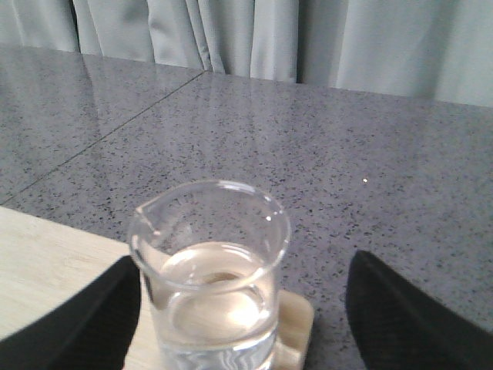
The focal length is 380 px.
Query: Compute the depth of the cutting board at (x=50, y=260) in camera coordinates. In centimeters, please. Round it. Leave out the unit.
Result: 18
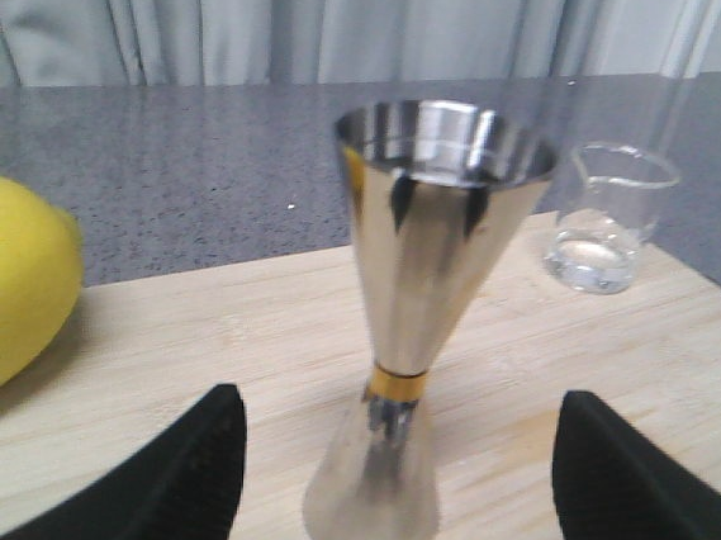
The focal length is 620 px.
Query: Compute the depth of the cutting board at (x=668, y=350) in camera coordinates. In centimeters, please. Round it. Leave out the unit.
Result: 27
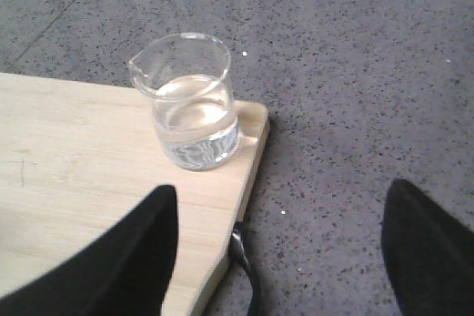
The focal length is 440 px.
Query: Compute the depth of the cutting board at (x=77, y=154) in camera coordinates. In centimeters, please. Round it. Leave out the unit.
Result: 25
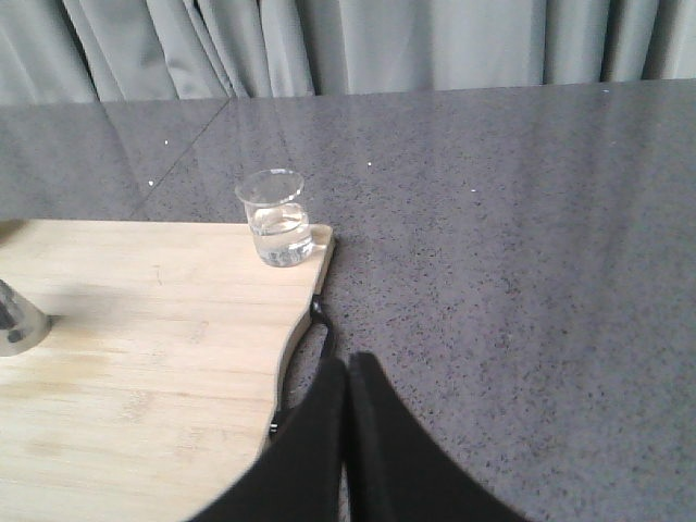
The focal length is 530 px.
Query: Compute the depth of the cutting board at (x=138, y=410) in camera coordinates. In centimeters, please. Round it. Leave out the unit.
Result: 31
